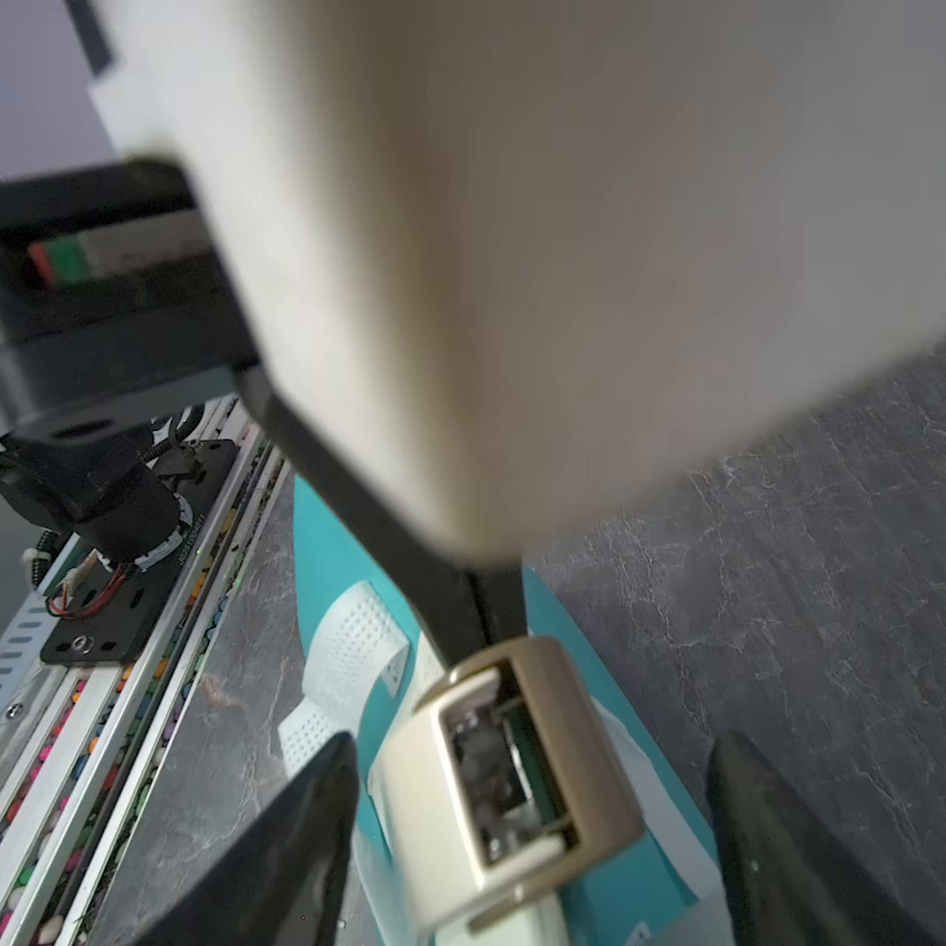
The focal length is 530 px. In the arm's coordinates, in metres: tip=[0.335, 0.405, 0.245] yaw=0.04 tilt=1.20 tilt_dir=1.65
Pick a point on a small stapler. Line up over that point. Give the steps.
Small stapler: pixel (508, 787)
Going straight down, the gripper lands at: (574, 899)
Offset right in the image: about -0.001 m
Offset up in the image: about -0.008 m (measured in the arm's xy plane; from this camera angle, the point appears above the landing spot)
Image right, in the arm's axes = (cos(yaw), sin(yaw)) = (cos(0.04), sin(0.04)) = (0.999, 0.040)
Image up, in the arm's axes = (-sin(yaw), cos(yaw)) = (-0.040, 0.999)
Move = offset right * image right + offset up * image up = -0.001 * (0.999, 0.040) + (-0.008) * (-0.040, 0.999) = (-0.001, -0.008) m
Goal = tip + move = (0.335, 0.405) + (-0.001, -0.008) = (0.334, 0.397) m
Distance to move = sqrt((-0.001)^2 + (-0.008)^2) = 0.008 m
Lined up before moving (within 0.02 m)? 0.008 < 0.02, so yes
